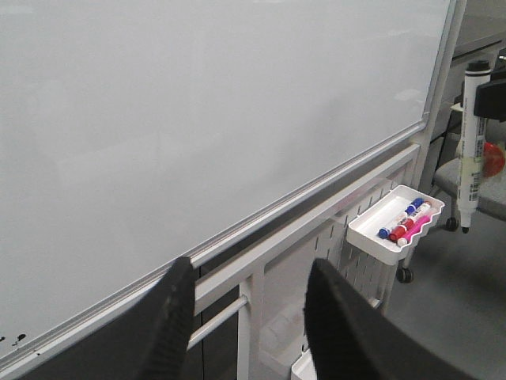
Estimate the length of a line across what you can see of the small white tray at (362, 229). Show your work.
True size ≈ 9.5 cm
Edge pixels: (376, 203), (417, 242)
Apparent size = √((417 − 376)² + (242 − 203)²) = 57 px
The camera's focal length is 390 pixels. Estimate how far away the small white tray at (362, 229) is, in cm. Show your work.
Distance from the camera = focal length × true size / apparent size = 390 × 9.5 / 57 = 65.0 cm
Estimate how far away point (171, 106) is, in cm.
27.0
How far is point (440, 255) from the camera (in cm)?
168.9
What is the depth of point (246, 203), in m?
0.378
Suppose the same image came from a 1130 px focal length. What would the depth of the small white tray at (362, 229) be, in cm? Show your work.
Distance from the camera = focal length × true size / apparent size = 1130 × 9.5 / 57 = 188.3 cm
